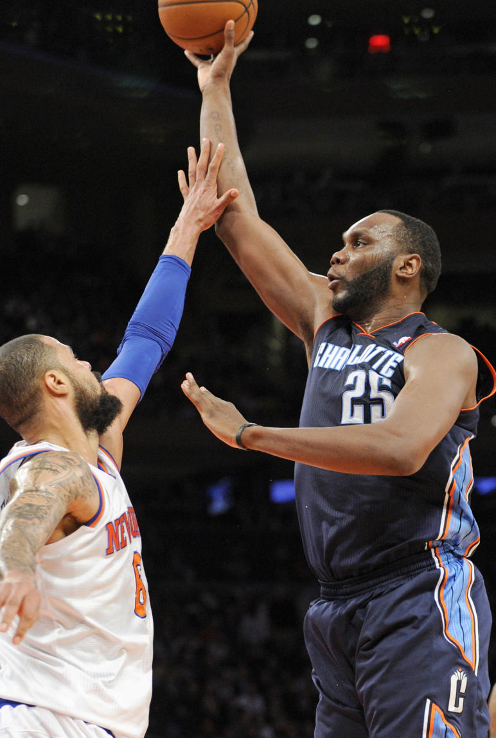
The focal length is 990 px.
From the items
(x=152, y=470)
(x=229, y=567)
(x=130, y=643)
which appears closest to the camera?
(x=130, y=643)

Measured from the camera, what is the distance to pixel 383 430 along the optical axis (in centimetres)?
281

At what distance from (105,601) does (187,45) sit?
8.64ft

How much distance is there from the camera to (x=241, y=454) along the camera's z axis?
57.4 ft

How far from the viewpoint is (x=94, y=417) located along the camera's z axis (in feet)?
10.2

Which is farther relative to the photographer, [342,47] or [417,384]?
[342,47]

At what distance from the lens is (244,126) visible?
1897 centimetres

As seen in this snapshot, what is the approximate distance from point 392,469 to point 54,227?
19.2m

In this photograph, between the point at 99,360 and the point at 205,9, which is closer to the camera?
the point at 205,9

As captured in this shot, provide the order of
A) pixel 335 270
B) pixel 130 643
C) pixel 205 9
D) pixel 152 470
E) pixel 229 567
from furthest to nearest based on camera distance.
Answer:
1. pixel 152 470
2. pixel 229 567
3. pixel 205 9
4. pixel 335 270
5. pixel 130 643

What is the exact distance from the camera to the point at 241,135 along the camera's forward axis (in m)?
19.1

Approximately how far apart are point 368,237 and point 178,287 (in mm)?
921

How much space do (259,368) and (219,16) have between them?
1408cm

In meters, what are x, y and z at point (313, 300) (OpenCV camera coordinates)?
(0.25, -0.26, 3.73)

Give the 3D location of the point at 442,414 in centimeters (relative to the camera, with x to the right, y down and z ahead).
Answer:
(56, 13, 289)

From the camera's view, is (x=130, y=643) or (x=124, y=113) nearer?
(x=130, y=643)

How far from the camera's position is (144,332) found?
399cm

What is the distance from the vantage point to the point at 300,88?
59.8ft

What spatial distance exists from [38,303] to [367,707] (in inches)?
622

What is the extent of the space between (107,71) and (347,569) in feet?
52.4

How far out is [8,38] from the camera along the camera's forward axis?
17011mm

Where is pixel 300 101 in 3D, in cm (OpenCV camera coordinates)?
(95, -488, 1831)

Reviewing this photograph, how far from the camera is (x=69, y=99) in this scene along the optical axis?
58.1ft
